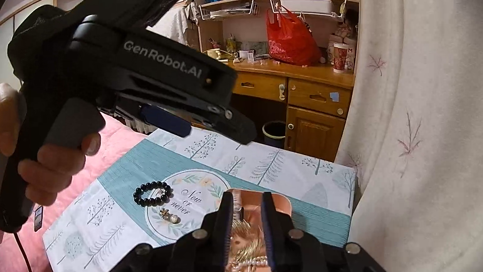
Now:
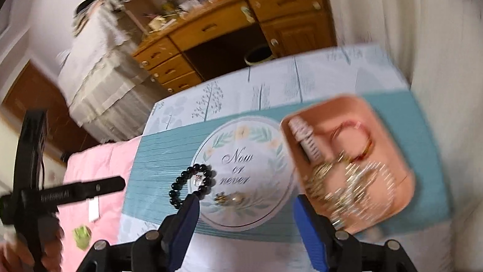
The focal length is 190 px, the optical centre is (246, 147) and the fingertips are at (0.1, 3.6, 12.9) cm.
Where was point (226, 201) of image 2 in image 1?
[166, 217]
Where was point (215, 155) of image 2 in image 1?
[181, 185]
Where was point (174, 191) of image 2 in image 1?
[140, 190]
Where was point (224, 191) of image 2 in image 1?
[169, 210]
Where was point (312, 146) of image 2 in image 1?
[233, 215]
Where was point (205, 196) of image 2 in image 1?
[156, 206]
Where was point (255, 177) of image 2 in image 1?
[193, 214]
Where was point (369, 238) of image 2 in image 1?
out of view
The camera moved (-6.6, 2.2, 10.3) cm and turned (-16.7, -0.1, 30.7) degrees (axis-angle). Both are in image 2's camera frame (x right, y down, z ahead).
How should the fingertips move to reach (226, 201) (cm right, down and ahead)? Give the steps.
Same point in image 1: (166, 217)
Lens distortion: too large to triangulate
Depth by eye ≈ 29.2 cm
Right of the camera ≈ -3.2 cm
Down from the camera ≈ 8.6 cm
Offset = (right, down, depth) - fingertips = (-3.2, 8.6, 29.2) - (0.1, 3.6, 12.9) = (-3.3, 5.0, 16.3) cm
Would the fingertips close on that exact spot? no
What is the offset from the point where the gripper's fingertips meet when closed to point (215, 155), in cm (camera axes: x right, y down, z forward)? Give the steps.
Same point in image 1: (181, 185)
Lens distortion: too large to triangulate
Depth by eye ≈ 34.7 cm
Right of the camera ≈ -5.7 cm
Down from the camera ≈ 1.3 cm
Offset = (right, down, depth) - fingertips = (-5.7, 1.3, 34.7) - (0.1, 3.6, 12.9) = (-5.8, -2.3, 21.8) cm
Would the fingertips close on that exact spot? no
